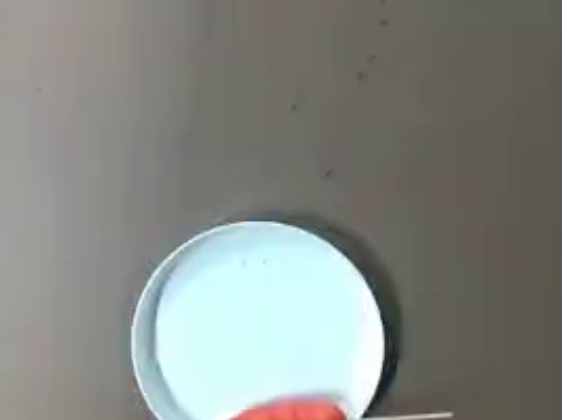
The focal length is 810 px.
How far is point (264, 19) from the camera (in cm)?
59.6
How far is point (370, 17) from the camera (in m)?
0.590
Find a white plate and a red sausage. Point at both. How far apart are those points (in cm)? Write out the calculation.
White plate: pixel (255, 314), depth ≈ 60.4 cm
Red sausage: pixel (301, 418), depth ≈ 58.6 cm
Gap across the image ≈ 7.9 cm
Depth gap = 60.4 - 58.6 = 1.8 cm
Straight-line distance = sqrt(gap across the image^2 + depth gap^2) = sqrt(7.9^2 + 1.8^2) = 8.1 cm
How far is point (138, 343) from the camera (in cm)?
60.2
